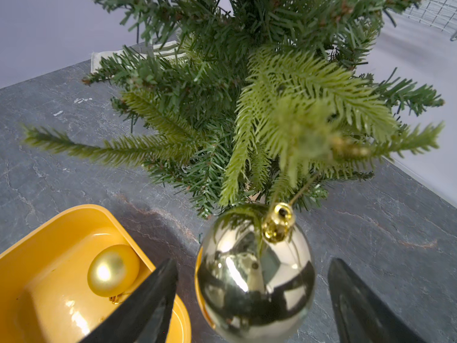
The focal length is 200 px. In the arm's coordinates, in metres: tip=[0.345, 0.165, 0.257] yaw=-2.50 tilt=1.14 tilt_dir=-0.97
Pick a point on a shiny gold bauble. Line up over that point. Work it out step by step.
Shiny gold bauble: at (113, 271)
Where the gripper would land: (236, 310)
Offset right in the picture ≈ -0.159 m
Offset up in the picture ≈ 0.033 m
Picture right, in the arm's axes = (cos(yaw), sin(yaw)) = (cos(-2.50), sin(-2.50)) = (-0.801, -0.598)
Picture up, in the arm's axes = (-sin(yaw), cos(yaw)) = (0.598, -0.801)
Move = offset right * picture right + offset up * picture up = -0.159 * (-0.801, -0.598) + 0.033 * (0.598, -0.801) = (0.147, 0.069) m
Target = tip + move = (0.345, 0.165) + (0.147, 0.069) = (0.492, 0.234) m
Distance to move = sqrt(0.147^2 + 0.069^2) = 0.162 m
Lined up before moving (within 0.02 m)? 0.162 >= 0.02, so no
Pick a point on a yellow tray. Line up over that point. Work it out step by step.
Yellow tray: at (28, 299)
Where the gripper would land: (236, 310)
Offset right in the picture ≈ -0.278 m
Offset up in the picture ≈ 0.008 m
Picture right, in the arm's axes = (cos(yaw), sin(yaw)) = (cos(-2.50), sin(-2.50)) = (-0.801, -0.598)
Picture up, in the arm's axes = (-sin(yaw), cos(yaw)) = (0.598, -0.801)
Move = offset right * picture right + offset up * picture up = -0.278 * (-0.801, -0.598) + 0.008 * (0.598, -0.801) = (0.227, 0.160) m
Target = tip + move = (0.345, 0.165) + (0.227, 0.160) = (0.572, 0.325) m
Distance to move = sqrt(0.227^2 + 0.160^2) = 0.278 m
Lined up before moving (within 0.02 m)? 0.278 >= 0.02, so no
